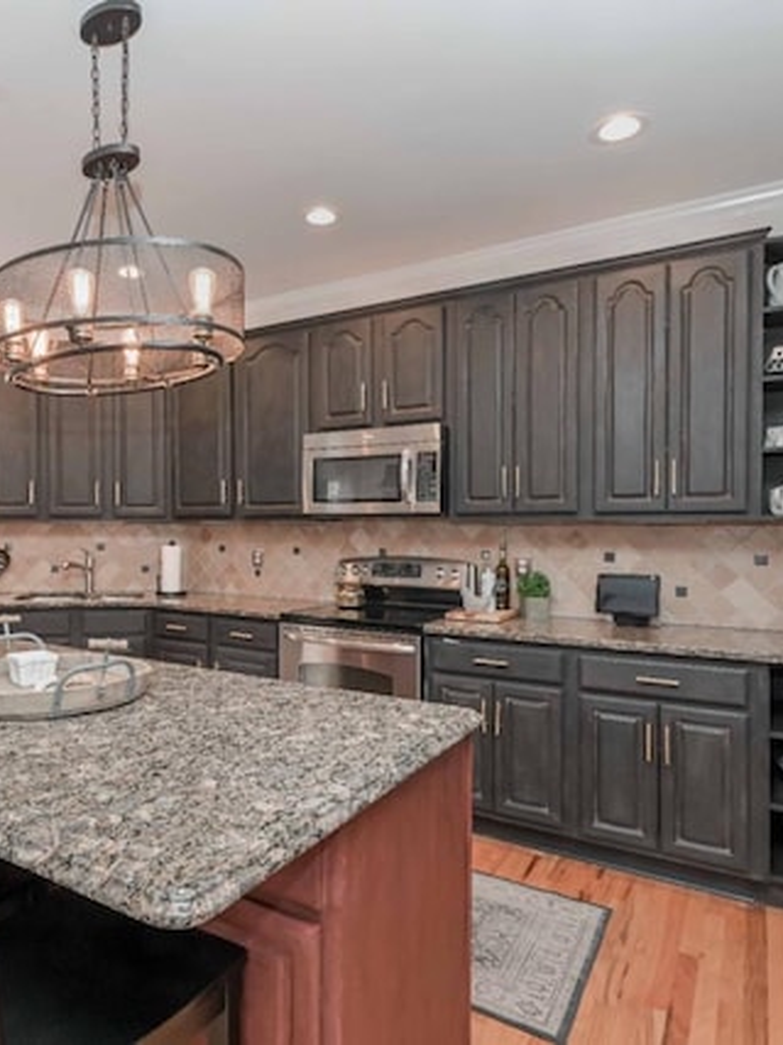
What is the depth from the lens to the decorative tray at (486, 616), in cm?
354.3
